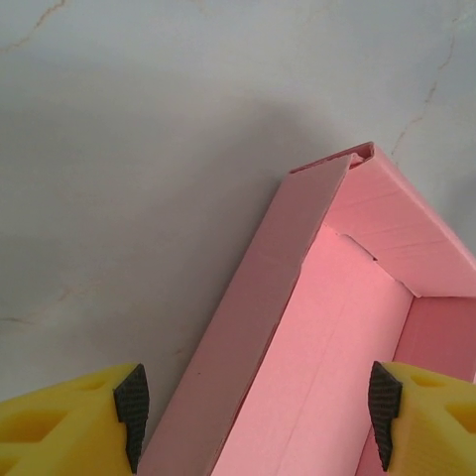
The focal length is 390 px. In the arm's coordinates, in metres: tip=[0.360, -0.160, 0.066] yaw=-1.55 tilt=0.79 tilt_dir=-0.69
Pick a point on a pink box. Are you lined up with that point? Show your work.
Pink box: pixel (352, 278)
Spot straight below the gripper: (223, 369)
Gap right in the picture ≈ 0.084 m
Gap up in the picture ≈ 0.026 m
Picture right, in the arm's axes = (cos(yaw), sin(yaw)) = (cos(-1.55), sin(-1.55)) = (0.021, -1.000)
Picture up, in the arm's axes = (-sin(yaw), cos(yaw)) = (1.000, 0.021)
Move = gap right * picture right + gap up * picture up = 0.084 * (0.021, -1.000) + 0.026 * (1.000, 0.021) = (0.028, -0.083) m
Goal = tip + move = (0.360, -0.160) + (0.028, -0.083) = (0.388, -0.243) m
Distance to move = sqrt(0.028^2 + (-0.083)^2) = 0.088 m
Lined up (within 0.02 m)? 0.088 >= 0.02, so no
